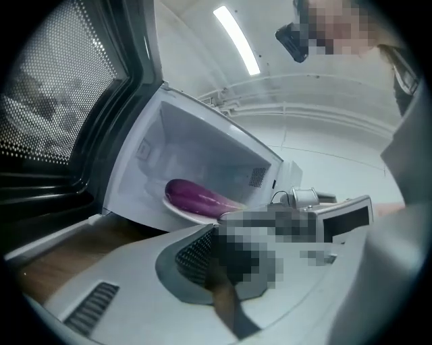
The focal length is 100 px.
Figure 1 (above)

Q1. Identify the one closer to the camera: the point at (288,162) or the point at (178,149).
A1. Of the point at (288,162) and the point at (178,149), the shallower in depth is the point at (288,162).

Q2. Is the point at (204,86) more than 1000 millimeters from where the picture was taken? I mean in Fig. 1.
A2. Yep

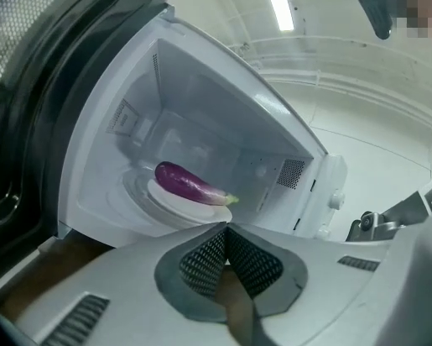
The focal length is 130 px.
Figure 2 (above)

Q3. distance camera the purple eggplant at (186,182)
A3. In this image, the depth of the purple eggplant at (186,182) is roughly 206 millimeters.

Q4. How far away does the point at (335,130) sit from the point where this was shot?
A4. The depth of the point at (335,130) is 1387 millimeters.

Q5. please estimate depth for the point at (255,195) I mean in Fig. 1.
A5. From the lens, the point at (255,195) is about 250 millimeters away.

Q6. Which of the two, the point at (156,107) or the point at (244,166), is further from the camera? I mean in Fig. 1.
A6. Measured from the camera, the farther of the point at (156,107) and the point at (244,166) is the point at (244,166).

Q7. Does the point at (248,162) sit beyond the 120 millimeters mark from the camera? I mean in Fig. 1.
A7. Yep

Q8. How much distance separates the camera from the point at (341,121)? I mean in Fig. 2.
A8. The z-distance from the camera to the point at (341,121) is 1334 millimeters.

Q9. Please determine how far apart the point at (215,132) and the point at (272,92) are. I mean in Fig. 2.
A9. Between the point at (215,132) and the point at (272,92), the distance is 244 millimeters.

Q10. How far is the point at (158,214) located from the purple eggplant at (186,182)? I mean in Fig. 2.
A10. Straight-line distance, the point at (158,214) to the purple eggplant at (186,182): 74 millimeters.

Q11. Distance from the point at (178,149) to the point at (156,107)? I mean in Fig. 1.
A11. The distance of the point at (156,107) from the point at (178,149) is about 260 millimeters.

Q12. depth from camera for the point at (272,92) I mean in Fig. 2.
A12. Seen from the camera, the point at (272,92) lies at a depth of 124 millimeters.

